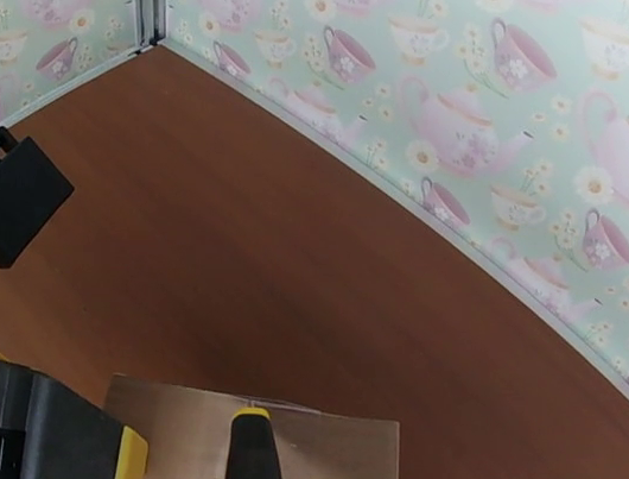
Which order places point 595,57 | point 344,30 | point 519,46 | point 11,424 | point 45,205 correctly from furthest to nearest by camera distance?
point 344,30 > point 519,46 > point 595,57 > point 45,205 > point 11,424

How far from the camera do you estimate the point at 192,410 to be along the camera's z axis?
203mm

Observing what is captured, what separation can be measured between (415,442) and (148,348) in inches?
8.98

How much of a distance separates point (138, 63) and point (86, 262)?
0.305 meters

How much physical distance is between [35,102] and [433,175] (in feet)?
1.650

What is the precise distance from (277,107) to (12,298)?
1.238 feet

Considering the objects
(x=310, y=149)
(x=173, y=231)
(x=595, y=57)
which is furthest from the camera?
(x=310, y=149)

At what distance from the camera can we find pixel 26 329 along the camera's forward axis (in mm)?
361

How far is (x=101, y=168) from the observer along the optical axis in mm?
476

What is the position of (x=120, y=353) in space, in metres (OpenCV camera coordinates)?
(-0.153, 0.091, 0.370)

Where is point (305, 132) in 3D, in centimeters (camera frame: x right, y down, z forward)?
(-1.0, -12.5, 58.1)

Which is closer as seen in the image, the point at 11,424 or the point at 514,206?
the point at 11,424

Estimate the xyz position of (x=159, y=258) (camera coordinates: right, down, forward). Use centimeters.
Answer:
(-13.6, 1.7, 42.8)

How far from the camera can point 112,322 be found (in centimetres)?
38.4

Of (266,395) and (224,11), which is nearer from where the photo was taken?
(266,395)

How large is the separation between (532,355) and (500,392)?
5.8 centimetres

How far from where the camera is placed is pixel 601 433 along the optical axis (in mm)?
404

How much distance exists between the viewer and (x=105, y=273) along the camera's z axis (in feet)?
1.341

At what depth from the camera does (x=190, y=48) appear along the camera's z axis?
2.124ft

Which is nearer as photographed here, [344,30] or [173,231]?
[173,231]

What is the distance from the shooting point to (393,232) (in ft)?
1.628

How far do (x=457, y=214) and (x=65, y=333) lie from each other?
406mm

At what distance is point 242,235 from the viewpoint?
0.459 m
